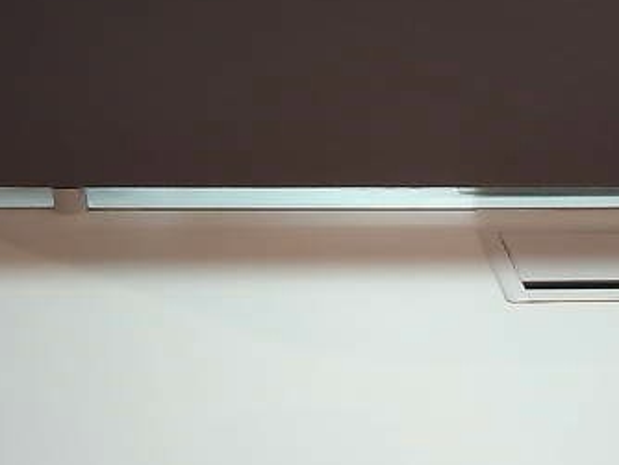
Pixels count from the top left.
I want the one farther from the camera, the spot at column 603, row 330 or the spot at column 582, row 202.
spot at column 582, row 202

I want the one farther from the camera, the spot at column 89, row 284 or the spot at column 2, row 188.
spot at column 2, row 188

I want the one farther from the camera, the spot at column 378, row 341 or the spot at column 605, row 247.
spot at column 605, row 247

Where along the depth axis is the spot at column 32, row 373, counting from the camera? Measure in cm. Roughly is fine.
45

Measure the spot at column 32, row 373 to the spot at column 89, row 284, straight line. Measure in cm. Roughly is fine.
10

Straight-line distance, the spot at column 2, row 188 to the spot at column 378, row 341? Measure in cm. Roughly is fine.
36

